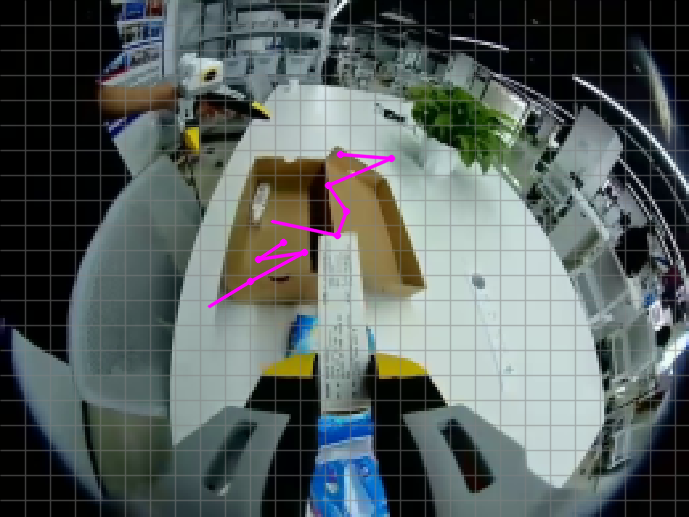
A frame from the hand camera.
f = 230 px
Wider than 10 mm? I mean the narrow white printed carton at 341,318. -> yes
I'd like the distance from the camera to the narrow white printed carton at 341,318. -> 125 mm
